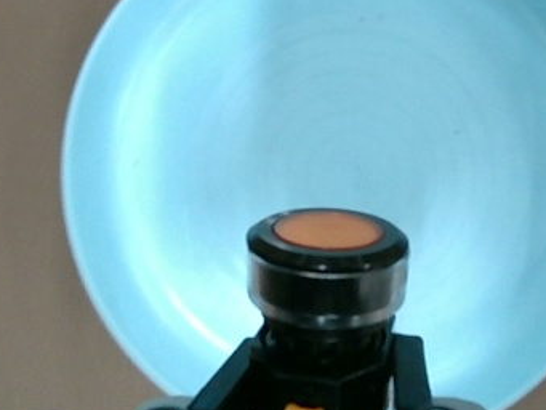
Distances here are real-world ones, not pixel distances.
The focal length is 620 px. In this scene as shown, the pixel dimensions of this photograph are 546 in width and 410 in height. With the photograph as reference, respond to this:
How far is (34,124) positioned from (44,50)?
2.6 centimetres

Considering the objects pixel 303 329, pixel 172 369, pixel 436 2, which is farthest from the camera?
pixel 172 369

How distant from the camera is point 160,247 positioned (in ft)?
0.725

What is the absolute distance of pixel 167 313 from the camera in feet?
0.732

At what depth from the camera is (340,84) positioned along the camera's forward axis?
0.208 meters

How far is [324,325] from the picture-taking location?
12.6 cm

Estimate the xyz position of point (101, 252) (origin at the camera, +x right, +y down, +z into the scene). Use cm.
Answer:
(-5.6, 1.5, 21.8)

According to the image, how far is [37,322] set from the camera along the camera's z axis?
0.239 meters

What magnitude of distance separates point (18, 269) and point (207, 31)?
4.29 inches

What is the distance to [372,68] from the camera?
0.206m

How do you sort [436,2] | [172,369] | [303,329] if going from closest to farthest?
[303,329], [436,2], [172,369]

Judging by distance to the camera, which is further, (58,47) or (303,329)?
(58,47)

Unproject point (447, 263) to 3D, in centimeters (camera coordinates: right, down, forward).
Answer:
(6.1, 2.1, 21.4)

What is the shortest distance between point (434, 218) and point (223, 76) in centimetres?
8.7

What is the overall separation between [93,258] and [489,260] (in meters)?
0.134

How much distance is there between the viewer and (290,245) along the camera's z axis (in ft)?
0.428

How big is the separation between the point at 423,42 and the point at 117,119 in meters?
0.106

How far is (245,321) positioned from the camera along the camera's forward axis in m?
0.222

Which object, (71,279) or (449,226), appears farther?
(71,279)

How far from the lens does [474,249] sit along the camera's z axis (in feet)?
0.698

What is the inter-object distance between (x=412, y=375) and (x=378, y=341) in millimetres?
10

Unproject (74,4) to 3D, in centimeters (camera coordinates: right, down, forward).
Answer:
(-6.8, -7.0, 22.2)

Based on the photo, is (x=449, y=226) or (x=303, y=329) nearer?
(x=303, y=329)
